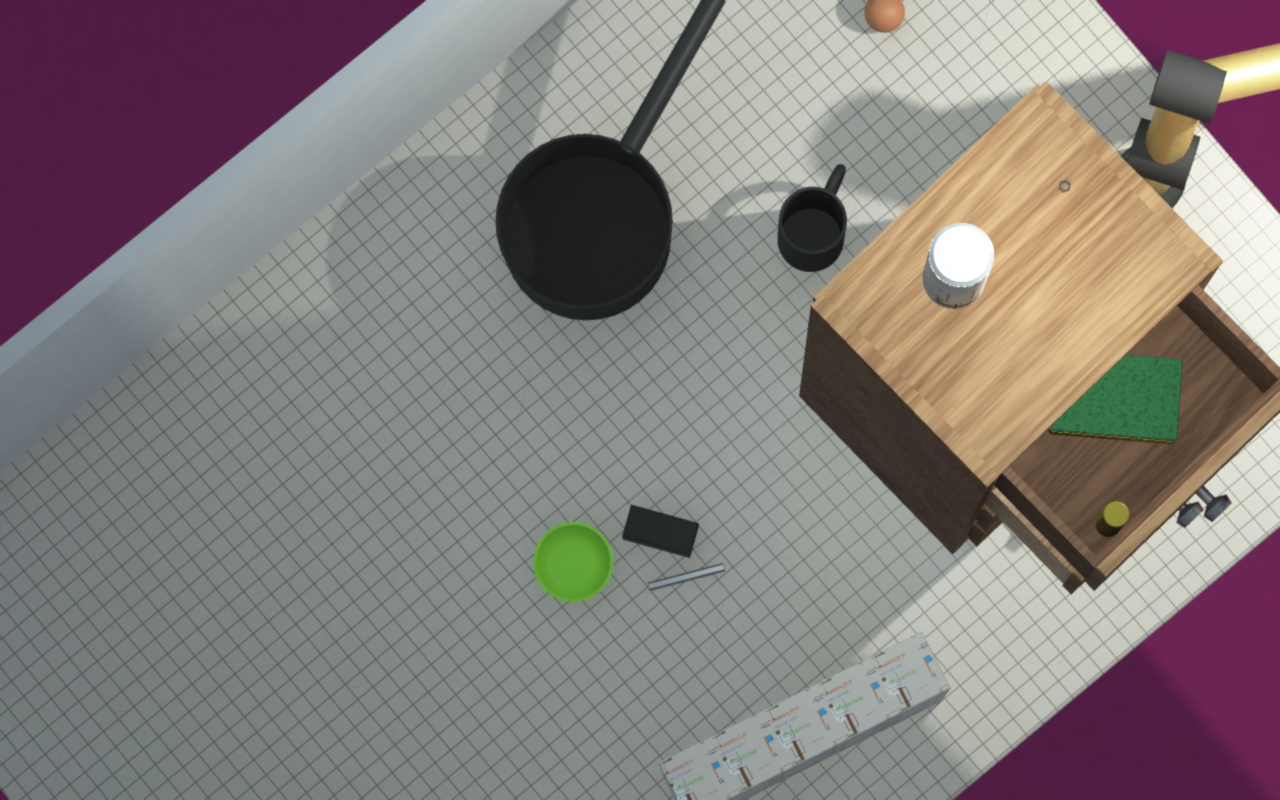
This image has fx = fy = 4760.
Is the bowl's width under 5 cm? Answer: no
